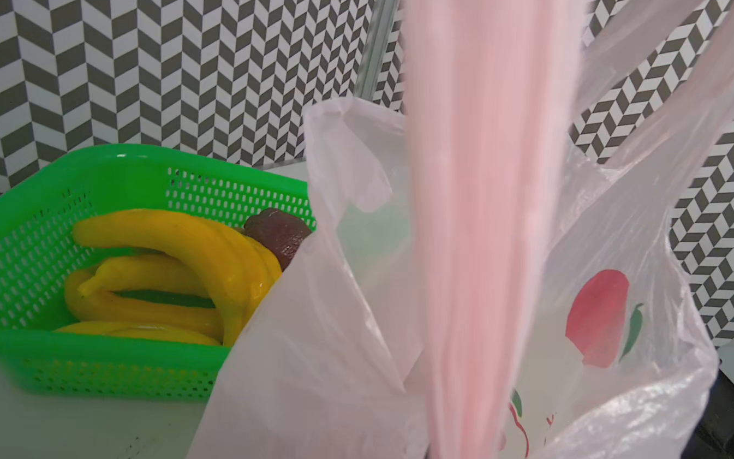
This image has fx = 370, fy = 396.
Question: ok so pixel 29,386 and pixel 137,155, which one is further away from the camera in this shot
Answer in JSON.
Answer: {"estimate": "pixel 137,155"}

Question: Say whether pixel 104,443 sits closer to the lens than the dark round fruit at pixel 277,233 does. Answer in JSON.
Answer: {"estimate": true}

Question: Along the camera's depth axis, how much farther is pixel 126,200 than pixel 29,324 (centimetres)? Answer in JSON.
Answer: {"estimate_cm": 9.8}

